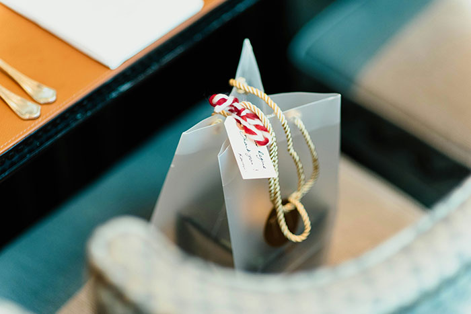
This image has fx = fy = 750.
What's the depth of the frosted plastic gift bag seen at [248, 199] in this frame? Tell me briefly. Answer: 61.3 centimeters, roughly.
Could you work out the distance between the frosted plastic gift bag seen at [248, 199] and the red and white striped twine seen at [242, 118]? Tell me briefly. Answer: They're about 7.6 centimeters apart.
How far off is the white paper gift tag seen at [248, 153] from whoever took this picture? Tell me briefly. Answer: Maybe 56.9 centimeters.
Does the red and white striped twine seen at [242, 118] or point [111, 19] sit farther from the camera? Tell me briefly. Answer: That's point [111, 19].
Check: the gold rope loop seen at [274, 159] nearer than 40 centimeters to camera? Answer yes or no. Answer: no
